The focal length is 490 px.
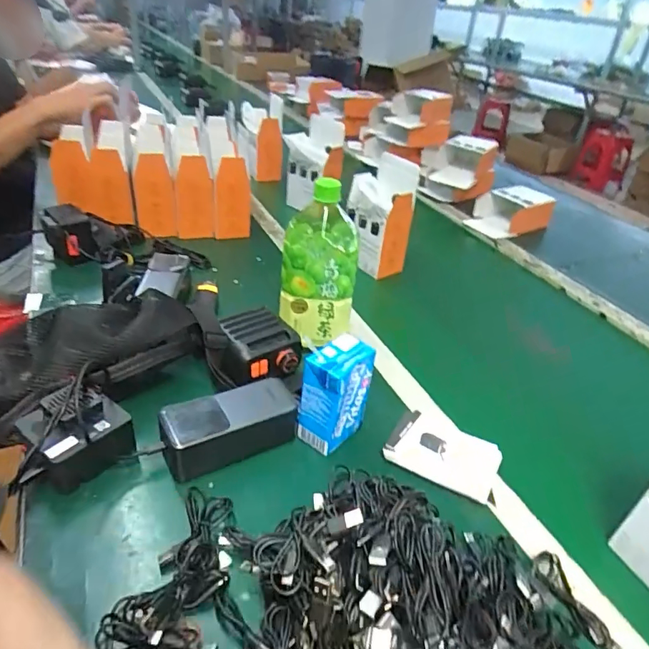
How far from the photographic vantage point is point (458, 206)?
113.9cm

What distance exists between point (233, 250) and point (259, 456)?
0.484 meters

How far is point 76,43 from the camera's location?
5.071 ft

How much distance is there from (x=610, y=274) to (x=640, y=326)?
166 mm

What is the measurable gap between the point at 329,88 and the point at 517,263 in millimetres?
883

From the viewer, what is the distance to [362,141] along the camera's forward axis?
4.422 feet

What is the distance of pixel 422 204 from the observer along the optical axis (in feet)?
3.749

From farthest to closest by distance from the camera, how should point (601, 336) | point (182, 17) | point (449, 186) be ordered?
point (182, 17), point (449, 186), point (601, 336)

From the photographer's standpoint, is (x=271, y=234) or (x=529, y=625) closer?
(x=529, y=625)

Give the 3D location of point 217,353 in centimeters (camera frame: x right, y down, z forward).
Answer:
(-12.1, 3.3, 55.5)

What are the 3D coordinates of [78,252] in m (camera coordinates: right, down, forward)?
(-0.366, -0.107, 0.730)

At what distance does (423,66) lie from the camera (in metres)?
2.221

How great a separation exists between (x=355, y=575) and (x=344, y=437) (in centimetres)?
17.8

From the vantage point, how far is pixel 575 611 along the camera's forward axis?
39.0 centimetres

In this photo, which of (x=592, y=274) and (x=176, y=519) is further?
(x=592, y=274)

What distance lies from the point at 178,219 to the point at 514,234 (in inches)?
25.50

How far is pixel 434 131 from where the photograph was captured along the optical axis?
46.80 inches

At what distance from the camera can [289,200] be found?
1.069m

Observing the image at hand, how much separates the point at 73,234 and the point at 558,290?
795 millimetres

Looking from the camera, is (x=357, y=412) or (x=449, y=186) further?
(x=449, y=186)

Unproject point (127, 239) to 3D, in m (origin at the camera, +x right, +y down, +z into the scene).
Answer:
(-0.323, -0.139, 0.804)

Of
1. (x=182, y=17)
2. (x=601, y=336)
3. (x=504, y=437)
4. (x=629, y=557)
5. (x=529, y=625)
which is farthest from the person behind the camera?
(x=182, y=17)

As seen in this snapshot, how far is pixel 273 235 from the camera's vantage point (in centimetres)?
95.0
